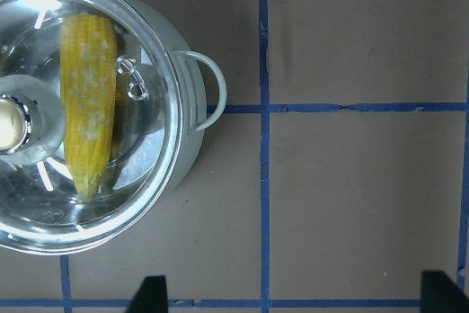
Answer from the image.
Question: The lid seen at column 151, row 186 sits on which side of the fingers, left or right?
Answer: Left.

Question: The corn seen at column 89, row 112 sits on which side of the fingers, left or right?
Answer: Left.

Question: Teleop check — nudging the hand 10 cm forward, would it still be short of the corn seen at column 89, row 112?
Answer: Yes.

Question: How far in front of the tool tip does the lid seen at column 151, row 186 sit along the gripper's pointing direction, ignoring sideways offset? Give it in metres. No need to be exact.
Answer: 0.20 m.

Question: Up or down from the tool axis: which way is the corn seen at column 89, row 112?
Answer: Up.

